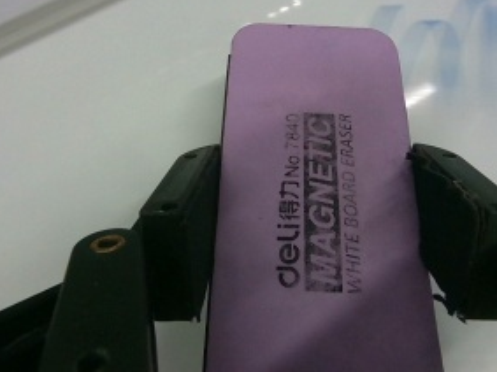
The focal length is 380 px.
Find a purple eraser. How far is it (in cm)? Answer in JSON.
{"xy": [322, 304], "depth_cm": 7.6}
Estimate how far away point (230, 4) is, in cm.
16.3
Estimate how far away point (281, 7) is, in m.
0.161
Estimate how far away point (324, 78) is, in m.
0.098
